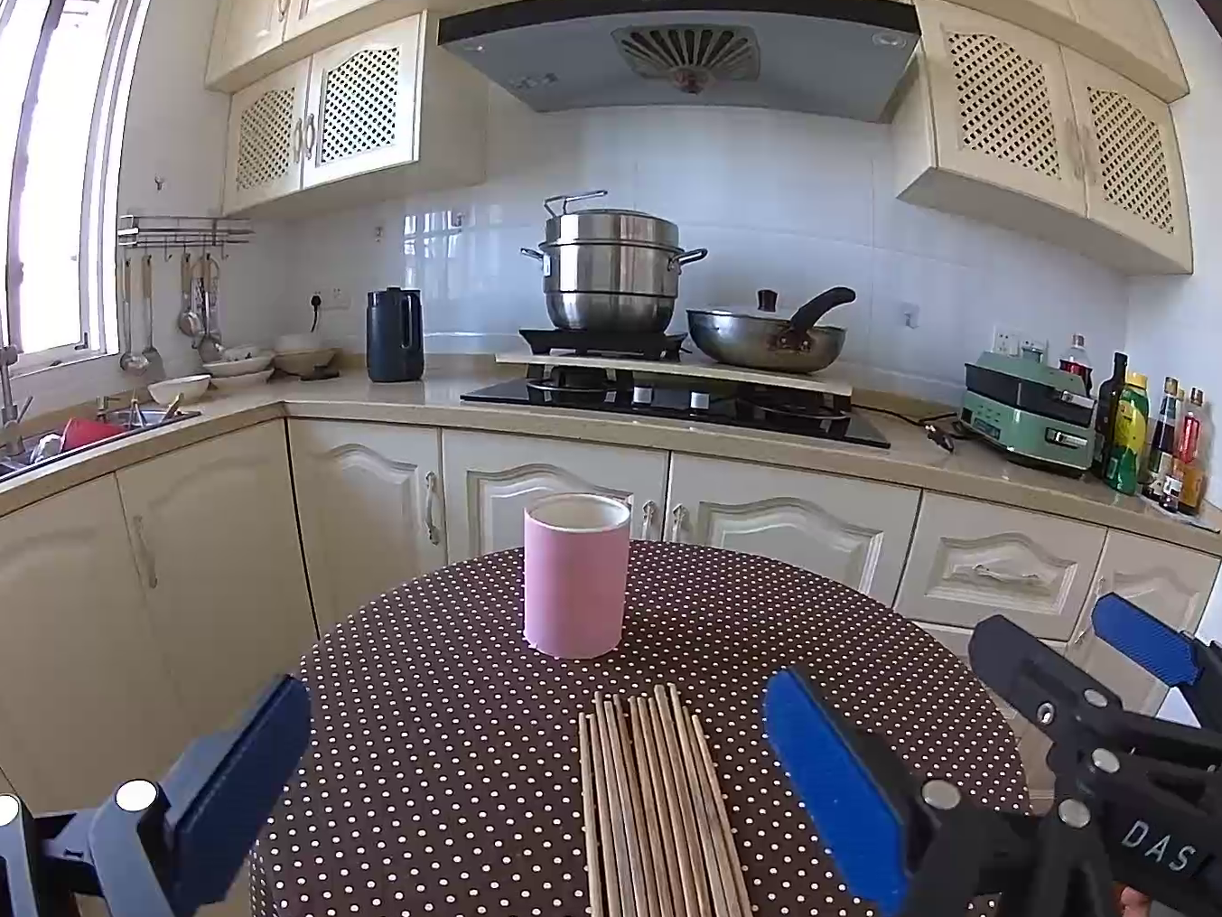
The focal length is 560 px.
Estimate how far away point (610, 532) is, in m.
0.398
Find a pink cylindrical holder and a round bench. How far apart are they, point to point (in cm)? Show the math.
Pink cylindrical holder: pixel (577, 578), depth ~ 40.7 cm
Round bench: pixel (440, 818), depth ~ 28.1 cm
Offset in the image plane ~ 15.2 cm
Depth offset = 40.7 - 28.1 = 12.6 cm
Straight-line distance = sqrt(offset in the image plane**2 + depth offset**2) = sqrt(15.2**2 + 12.6**2) = 19.7 cm
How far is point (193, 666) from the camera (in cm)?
95.8
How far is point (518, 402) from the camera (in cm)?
98.6
